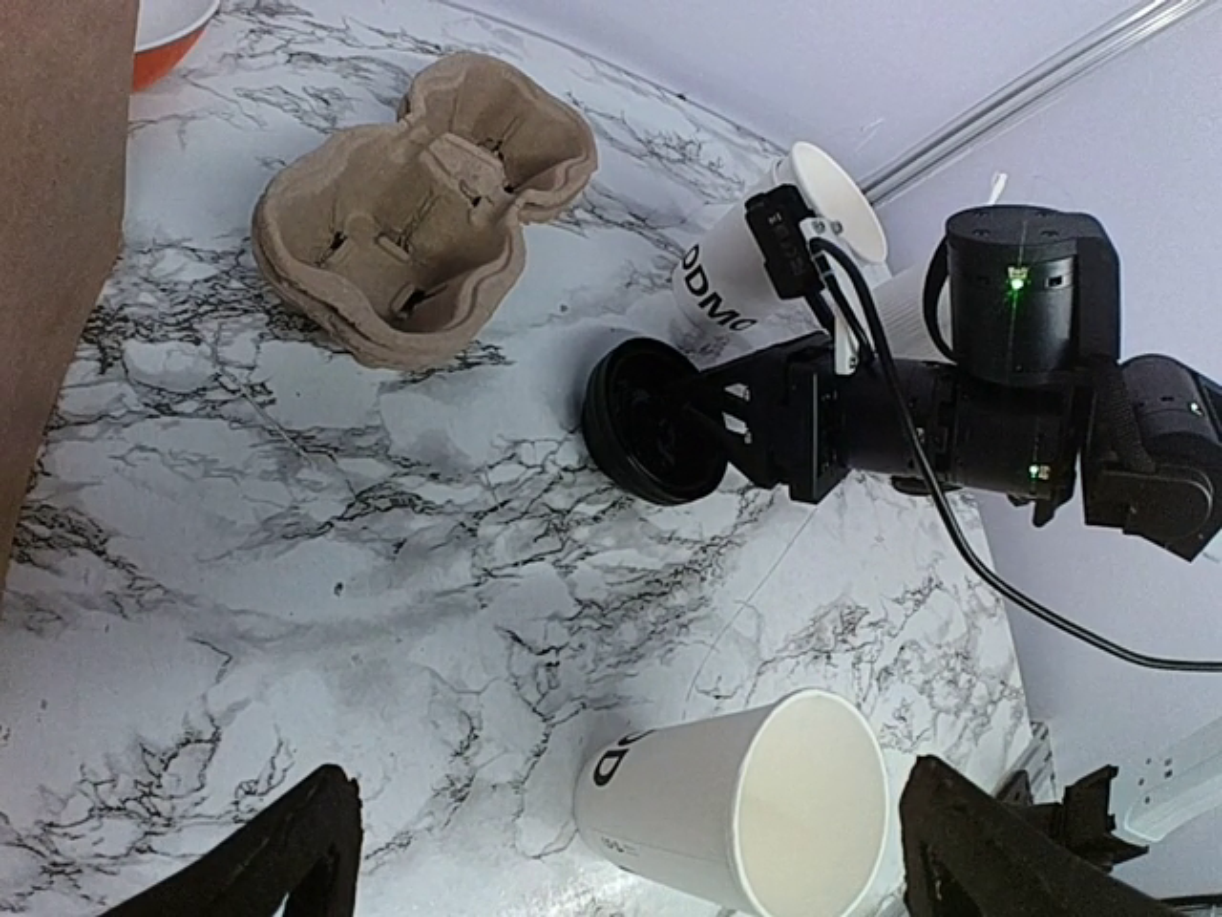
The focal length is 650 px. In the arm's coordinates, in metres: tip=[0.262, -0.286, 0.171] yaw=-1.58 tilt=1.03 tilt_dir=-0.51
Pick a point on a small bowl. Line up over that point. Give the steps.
Small bowl: pixel (172, 23)
Where the gripper would land: (361, 760)
Offset right in the picture ≈ -0.179 m
Offset up in the picture ≈ 0.307 m
Picture right, in the arm's axes = (cos(yaw), sin(yaw)) = (cos(-1.58), sin(-1.58)) = (-0.009, -1.000)
Picture up, in the arm's axes = (-sin(yaw), cos(yaw)) = (1.000, -0.009)
Move = offset right × picture right + offset up × picture up = -0.179 × (-0.009, -1.000) + 0.307 × (1.000, -0.009) = (0.309, 0.176) m
Goal = tip + move = (0.262, -0.286) + (0.309, 0.176) = (0.571, -0.110) m
Length of the move = √(0.309² + 0.176²) = 0.356 m
Lined up before the move (within 0.02 m)? 0.356 ≥ 0.02, so no
